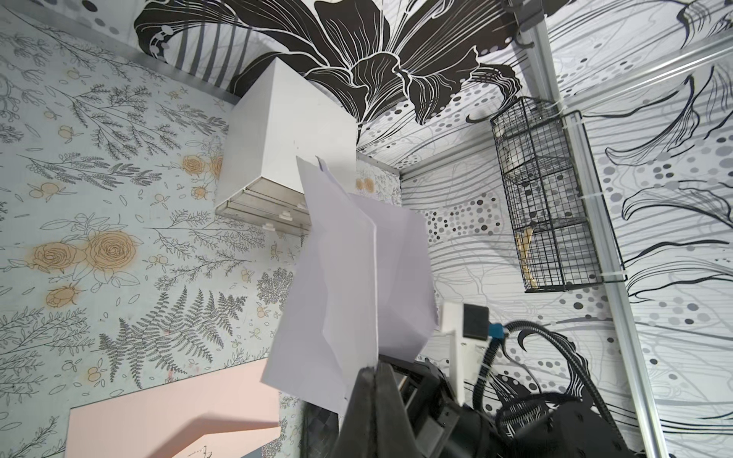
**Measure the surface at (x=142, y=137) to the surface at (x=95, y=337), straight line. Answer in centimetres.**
22.8 centimetres

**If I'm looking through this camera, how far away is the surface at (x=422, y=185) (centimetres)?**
84.0 centimetres

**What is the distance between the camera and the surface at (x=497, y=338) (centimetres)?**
26.1 centimetres

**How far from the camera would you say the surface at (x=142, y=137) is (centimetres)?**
33.4 centimetres

